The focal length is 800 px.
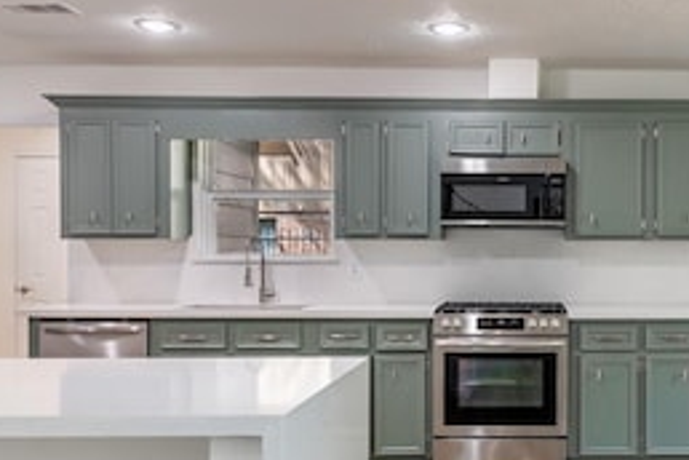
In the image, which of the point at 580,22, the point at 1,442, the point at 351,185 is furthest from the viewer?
the point at 351,185

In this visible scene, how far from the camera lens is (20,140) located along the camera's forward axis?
23.7 feet

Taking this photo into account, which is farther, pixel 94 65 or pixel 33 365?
pixel 94 65

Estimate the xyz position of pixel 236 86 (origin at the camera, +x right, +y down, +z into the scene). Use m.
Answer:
(-0.65, -0.94, 5.61)

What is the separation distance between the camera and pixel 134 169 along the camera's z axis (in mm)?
5476

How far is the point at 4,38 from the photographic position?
5.21 meters

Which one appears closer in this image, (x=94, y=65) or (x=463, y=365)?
(x=463, y=365)

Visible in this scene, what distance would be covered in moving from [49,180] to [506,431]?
173 inches

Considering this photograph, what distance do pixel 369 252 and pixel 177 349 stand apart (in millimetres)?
1300

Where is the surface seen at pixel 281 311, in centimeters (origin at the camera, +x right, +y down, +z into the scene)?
(-33, 49, 506)

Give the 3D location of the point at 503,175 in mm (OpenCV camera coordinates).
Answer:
(1005, -344, 4928)

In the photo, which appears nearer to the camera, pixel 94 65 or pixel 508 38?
pixel 508 38

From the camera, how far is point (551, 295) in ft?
16.9

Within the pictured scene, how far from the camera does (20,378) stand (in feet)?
7.74

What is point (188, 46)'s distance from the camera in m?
5.19

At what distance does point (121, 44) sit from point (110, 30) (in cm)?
32

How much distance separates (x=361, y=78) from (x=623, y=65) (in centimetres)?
173

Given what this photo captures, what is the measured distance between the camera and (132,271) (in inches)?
227

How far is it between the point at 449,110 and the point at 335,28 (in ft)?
3.09

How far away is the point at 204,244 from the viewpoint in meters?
5.65

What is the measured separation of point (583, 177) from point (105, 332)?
9.94ft

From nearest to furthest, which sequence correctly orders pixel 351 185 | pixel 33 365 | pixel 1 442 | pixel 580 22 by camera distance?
pixel 1 442
pixel 33 365
pixel 580 22
pixel 351 185

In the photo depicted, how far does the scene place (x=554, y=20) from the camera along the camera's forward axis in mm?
4040
